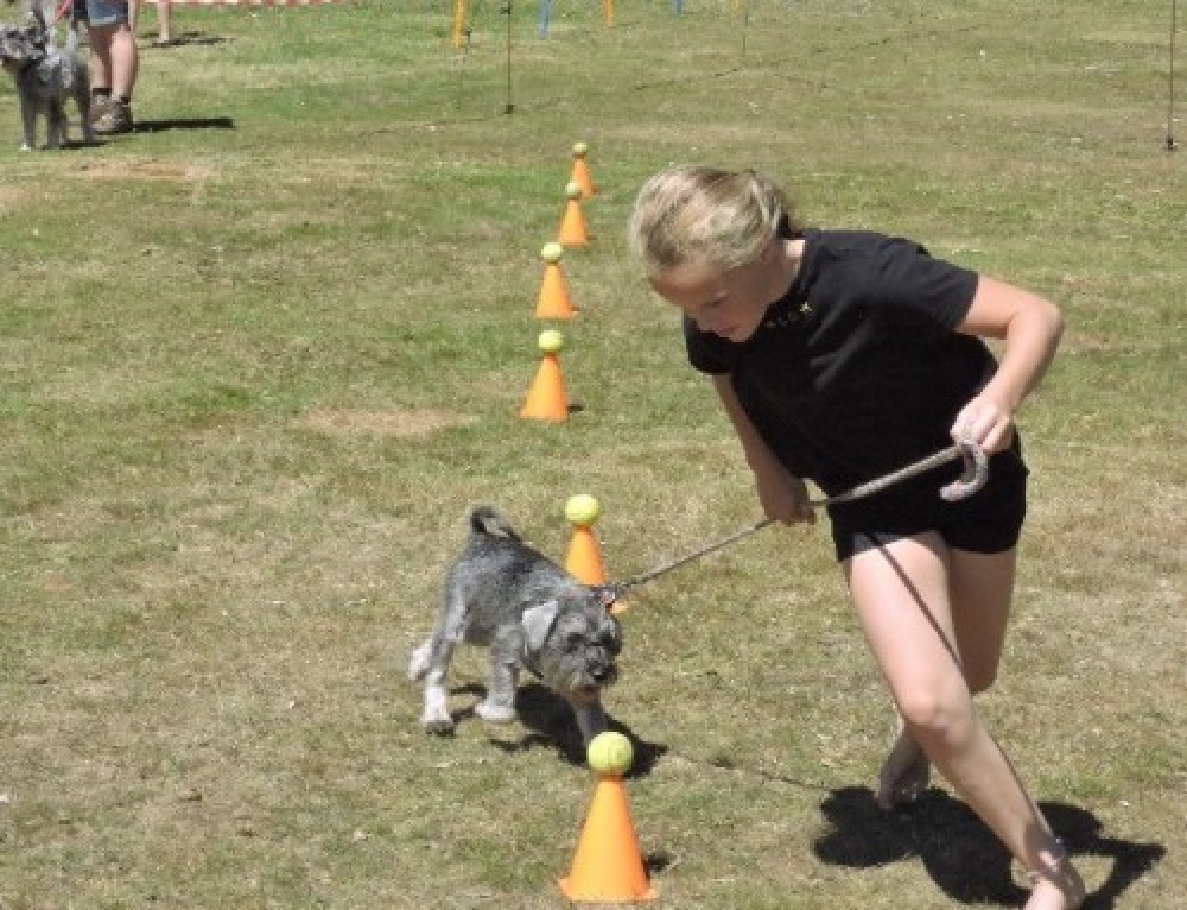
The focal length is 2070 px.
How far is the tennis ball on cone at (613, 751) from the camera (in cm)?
503.5
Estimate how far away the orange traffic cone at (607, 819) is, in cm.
503.1
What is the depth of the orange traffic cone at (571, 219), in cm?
1294.5
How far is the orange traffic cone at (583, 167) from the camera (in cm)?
1450.0
